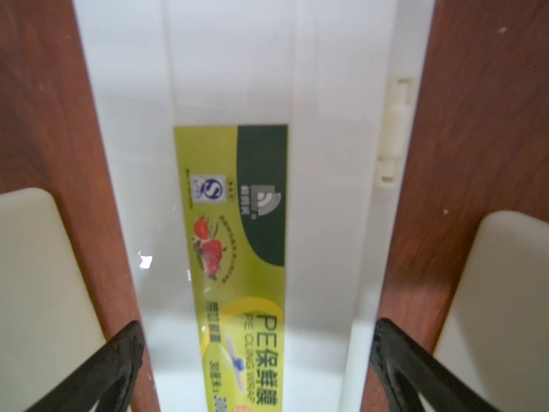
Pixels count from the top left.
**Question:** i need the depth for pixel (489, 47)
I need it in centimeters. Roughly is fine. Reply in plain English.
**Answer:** 8 cm or so.

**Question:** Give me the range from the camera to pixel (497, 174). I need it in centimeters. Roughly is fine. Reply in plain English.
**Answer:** 9 cm from the camera.

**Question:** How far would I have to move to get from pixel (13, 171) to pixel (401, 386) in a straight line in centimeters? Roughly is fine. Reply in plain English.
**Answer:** About 17 cm, straight-line.

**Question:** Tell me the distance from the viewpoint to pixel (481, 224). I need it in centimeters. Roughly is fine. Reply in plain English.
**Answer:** Pixel (481, 224) sits about 9 cm away.

